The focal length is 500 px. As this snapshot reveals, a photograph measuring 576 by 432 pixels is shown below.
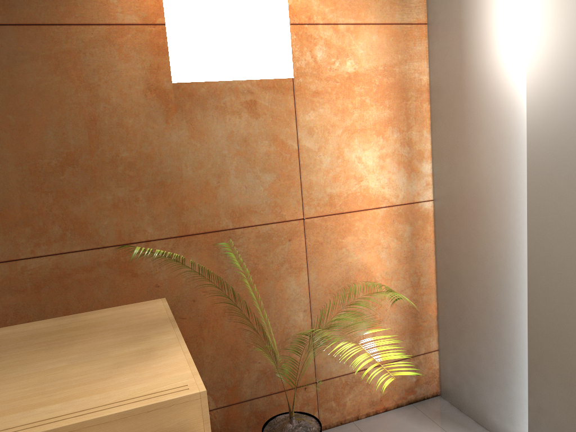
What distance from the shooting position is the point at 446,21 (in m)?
2.57

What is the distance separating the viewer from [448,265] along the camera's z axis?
2.82 metres

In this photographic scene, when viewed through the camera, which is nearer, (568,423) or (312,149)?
(568,423)

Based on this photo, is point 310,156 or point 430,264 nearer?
point 310,156

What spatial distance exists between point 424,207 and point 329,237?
0.61m

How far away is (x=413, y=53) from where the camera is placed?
2.71m

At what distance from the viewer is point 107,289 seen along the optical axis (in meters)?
2.30

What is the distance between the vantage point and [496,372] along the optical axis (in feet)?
8.39

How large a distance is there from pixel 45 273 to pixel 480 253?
6.85 ft

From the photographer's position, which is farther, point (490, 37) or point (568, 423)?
point (490, 37)

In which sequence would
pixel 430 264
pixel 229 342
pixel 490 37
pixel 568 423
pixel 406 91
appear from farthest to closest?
pixel 430 264 → pixel 406 91 → pixel 229 342 → pixel 490 37 → pixel 568 423

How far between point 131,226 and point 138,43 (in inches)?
32.5

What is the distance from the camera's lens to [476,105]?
244 centimetres

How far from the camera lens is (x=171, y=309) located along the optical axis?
2.42 metres

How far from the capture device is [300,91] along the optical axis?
2.51 m

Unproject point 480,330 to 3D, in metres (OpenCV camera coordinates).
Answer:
(1.02, 0.60, 2.63)

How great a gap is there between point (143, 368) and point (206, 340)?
2.81 feet

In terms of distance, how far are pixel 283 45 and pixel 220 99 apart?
18.8 inches

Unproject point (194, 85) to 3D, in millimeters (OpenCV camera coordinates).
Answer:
(-437, -607, 2326)

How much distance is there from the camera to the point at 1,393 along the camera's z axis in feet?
5.10

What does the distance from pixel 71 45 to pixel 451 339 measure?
2.47 m

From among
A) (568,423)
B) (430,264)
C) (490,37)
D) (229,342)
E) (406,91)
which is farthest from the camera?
(430,264)

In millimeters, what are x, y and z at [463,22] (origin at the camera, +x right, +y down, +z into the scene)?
(864, -950, 2452)
